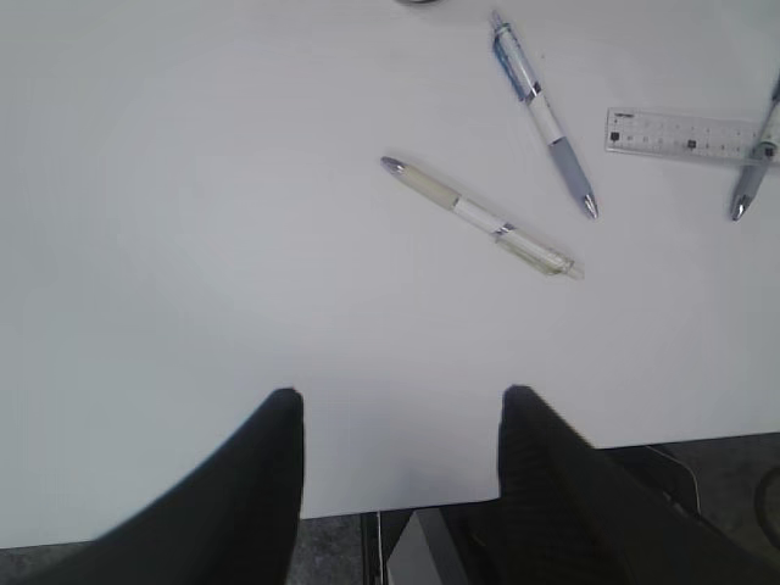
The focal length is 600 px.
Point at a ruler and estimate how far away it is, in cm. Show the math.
Pixel: (635, 131)
Edges: (605, 128), (755, 144)
Apparent size = sqrt((755 - 605)**2 + (144 - 128)**2) = 151 px
Actual size ~ 10.2 cm
Distance = focal length * actual size / apparent size = 600 * 10.2 / 151 = 40.5 cm
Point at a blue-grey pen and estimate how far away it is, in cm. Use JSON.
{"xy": [507, 49], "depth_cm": 38.6}
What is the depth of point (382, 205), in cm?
37.9
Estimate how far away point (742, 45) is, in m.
0.409
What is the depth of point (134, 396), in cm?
35.7
